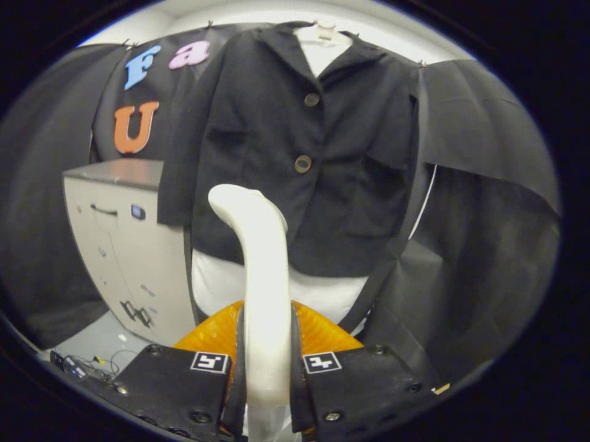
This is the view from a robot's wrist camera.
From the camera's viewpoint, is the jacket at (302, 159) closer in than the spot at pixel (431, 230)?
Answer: Yes.
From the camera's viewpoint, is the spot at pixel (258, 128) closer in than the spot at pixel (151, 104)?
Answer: Yes.
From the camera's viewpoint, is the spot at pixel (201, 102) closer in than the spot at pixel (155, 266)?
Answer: Yes.
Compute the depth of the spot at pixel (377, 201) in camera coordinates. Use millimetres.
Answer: 324 mm.
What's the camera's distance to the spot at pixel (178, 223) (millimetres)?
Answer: 324 mm.
